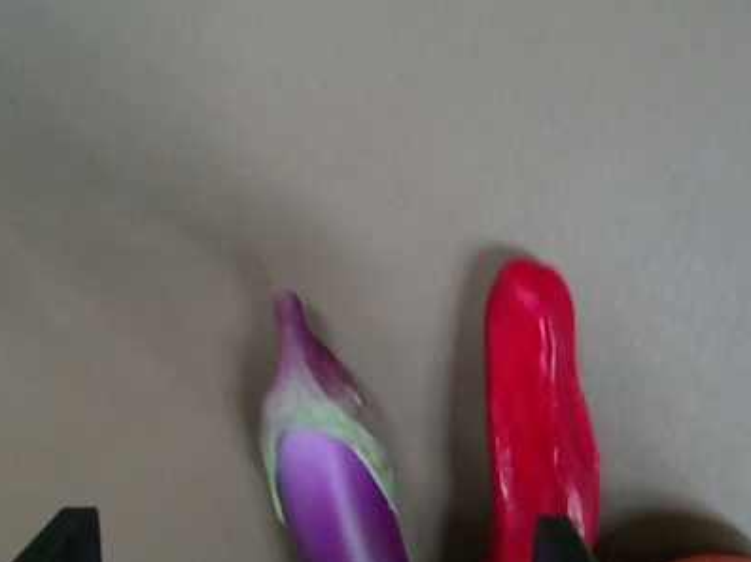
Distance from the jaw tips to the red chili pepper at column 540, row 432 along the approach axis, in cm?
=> 5.8 centimeters.
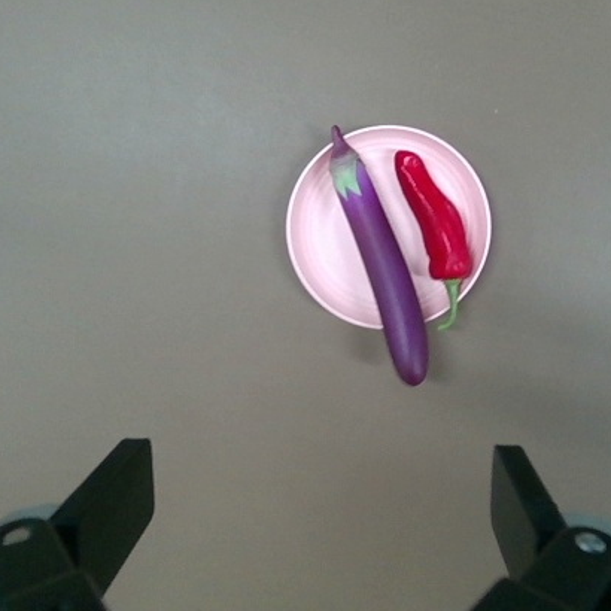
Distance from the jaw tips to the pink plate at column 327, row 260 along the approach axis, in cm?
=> 42.4 centimeters.
